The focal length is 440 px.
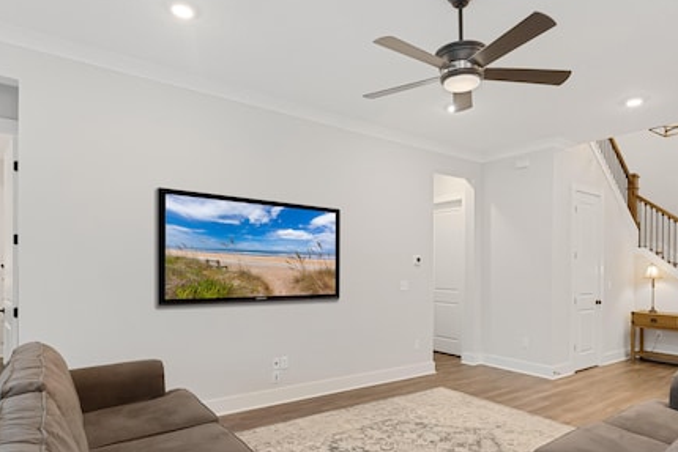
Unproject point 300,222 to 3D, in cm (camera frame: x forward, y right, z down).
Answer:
(421, -35, -1)

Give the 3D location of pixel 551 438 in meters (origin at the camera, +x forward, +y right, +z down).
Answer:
(2.96, 1.55, 1.56)

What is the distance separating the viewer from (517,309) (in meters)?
5.18

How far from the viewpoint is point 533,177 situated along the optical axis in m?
5.21

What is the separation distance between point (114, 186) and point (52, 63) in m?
0.89

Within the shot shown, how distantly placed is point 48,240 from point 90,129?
2.77ft

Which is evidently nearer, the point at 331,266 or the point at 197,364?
the point at 197,364

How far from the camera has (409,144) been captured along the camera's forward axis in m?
5.08

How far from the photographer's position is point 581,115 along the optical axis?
13.9 ft

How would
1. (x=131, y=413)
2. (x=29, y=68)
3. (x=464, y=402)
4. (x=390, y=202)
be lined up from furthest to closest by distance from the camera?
(x=390, y=202), (x=464, y=402), (x=29, y=68), (x=131, y=413)

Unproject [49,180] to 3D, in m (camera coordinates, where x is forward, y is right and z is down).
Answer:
(3.24, -1.97, -0.29)

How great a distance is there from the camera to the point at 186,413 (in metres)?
2.31

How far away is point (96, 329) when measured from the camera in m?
3.28

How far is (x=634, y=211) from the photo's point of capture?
20.3 feet

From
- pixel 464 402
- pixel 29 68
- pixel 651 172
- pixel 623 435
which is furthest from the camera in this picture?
pixel 651 172

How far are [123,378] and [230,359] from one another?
1304 mm

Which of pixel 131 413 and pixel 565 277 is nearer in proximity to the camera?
pixel 131 413

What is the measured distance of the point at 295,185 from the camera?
14.0 feet

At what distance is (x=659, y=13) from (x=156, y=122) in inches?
139

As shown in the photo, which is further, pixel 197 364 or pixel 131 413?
pixel 197 364

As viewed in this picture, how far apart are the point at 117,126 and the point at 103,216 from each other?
2.24 ft

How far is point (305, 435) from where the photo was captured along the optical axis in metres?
3.15

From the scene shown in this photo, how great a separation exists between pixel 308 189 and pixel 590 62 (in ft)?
8.44
